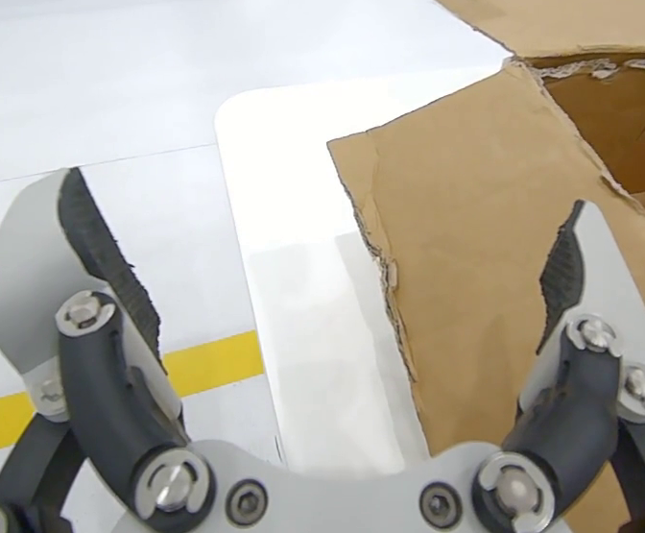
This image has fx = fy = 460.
Of the pair the point at (x=199, y=90) and the point at (x=539, y=99), the one farther out is the point at (x=199, y=90).
From the lens, the point at (x=416, y=62) is about 5 feet away.
Between the point at (x=462, y=44) and the point at (x=629, y=170), the one that comes first in depth is the point at (x=629, y=170).
From the lens, the point at (x=202, y=129) is about 4 feet away.
From the lens, the point at (x=224, y=35) is about 5 feet away.
distance from the point at (x=199, y=90) to the point at (x=224, y=35) is roughly 1 foot
